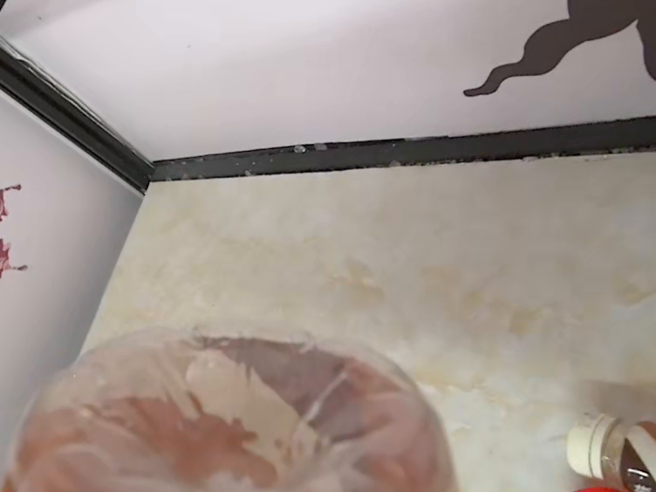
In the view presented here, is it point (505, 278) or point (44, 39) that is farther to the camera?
point (44, 39)

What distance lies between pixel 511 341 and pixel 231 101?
0.344 m

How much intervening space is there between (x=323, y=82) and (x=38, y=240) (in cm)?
39.9

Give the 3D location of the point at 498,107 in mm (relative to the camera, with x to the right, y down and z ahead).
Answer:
(128, -103, 489)

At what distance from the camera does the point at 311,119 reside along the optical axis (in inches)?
22.91

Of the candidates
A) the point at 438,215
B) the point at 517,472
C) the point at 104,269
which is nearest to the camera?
the point at 517,472

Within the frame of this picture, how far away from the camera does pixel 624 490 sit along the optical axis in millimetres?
328

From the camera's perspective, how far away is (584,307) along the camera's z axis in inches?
15.74

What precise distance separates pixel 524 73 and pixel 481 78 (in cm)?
3.0

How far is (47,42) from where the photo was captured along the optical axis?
585 millimetres

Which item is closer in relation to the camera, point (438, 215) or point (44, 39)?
point (438, 215)

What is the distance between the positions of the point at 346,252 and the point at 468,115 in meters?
0.144

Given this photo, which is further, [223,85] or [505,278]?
[223,85]

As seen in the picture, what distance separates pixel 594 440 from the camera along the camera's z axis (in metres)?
0.336

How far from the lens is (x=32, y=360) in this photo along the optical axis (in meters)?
0.669

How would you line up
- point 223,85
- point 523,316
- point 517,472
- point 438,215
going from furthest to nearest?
point 223,85, point 438,215, point 523,316, point 517,472

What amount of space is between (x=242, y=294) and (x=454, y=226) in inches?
8.06

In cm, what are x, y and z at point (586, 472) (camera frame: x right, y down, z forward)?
(13.0, 11.0, 33.8)

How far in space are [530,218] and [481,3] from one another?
14.2 cm

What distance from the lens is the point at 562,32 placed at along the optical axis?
422 millimetres

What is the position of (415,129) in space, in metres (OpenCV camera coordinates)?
(0.072, -0.098, 0.543)

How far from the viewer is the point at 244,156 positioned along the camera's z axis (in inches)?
26.02

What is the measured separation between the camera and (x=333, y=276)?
509 millimetres
